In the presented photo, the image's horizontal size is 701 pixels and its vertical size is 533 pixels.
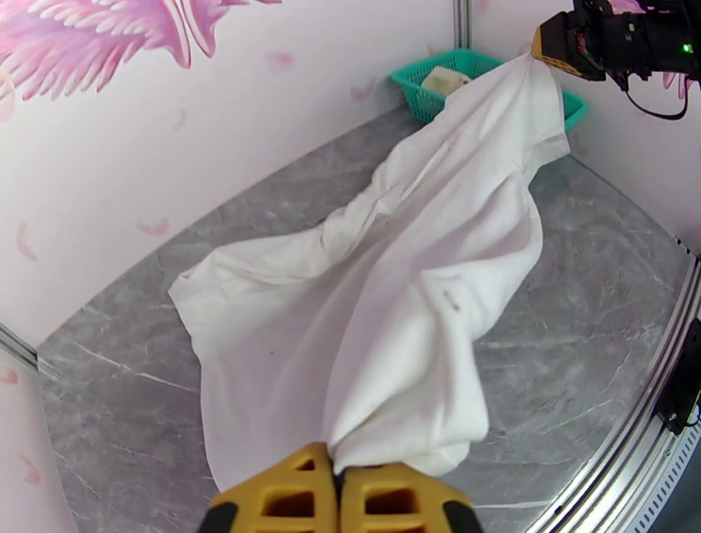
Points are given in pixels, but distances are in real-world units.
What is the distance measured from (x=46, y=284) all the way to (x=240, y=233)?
39.3 centimetres

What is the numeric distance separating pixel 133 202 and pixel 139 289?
15.1 cm

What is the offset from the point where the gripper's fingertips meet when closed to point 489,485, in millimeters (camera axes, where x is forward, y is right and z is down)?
(237, 161, 182)

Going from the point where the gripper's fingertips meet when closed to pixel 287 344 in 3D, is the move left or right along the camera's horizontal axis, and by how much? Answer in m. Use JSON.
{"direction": "left", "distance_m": 0.070}

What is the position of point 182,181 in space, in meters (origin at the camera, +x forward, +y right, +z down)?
(0.584, -0.274, -0.163)

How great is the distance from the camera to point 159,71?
0.434 meters

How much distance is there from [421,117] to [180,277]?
0.547 meters

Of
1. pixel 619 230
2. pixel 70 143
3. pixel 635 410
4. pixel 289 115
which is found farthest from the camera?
pixel 289 115

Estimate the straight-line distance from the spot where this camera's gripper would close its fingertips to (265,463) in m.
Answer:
0.348

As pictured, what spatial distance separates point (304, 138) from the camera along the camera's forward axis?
2.244ft

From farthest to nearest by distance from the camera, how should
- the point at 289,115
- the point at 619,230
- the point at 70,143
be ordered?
1. the point at 289,115
2. the point at 619,230
3. the point at 70,143

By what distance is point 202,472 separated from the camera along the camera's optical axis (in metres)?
0.380

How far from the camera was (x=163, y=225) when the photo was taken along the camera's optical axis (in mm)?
613

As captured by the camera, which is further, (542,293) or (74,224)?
(74,224)

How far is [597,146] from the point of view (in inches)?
23.43

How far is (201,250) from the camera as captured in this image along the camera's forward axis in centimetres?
59.4

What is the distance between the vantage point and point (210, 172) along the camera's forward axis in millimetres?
609

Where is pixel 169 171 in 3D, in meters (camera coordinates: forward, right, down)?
(0.558, -0.289, -0.176)

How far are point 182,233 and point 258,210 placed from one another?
151 millimetres

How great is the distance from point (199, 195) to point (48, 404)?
0.487 metres

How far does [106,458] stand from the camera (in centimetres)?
39.6

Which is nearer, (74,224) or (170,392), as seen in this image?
(170,392)

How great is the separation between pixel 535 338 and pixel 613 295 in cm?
16.1

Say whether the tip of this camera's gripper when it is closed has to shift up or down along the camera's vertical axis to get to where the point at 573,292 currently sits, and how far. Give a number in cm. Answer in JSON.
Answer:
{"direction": "up", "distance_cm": 2.4}

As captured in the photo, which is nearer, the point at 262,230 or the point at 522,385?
the point at 522,385

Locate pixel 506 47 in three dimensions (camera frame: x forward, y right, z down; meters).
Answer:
(0.638, 0.376, -0.511)

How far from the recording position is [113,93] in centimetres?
40.9
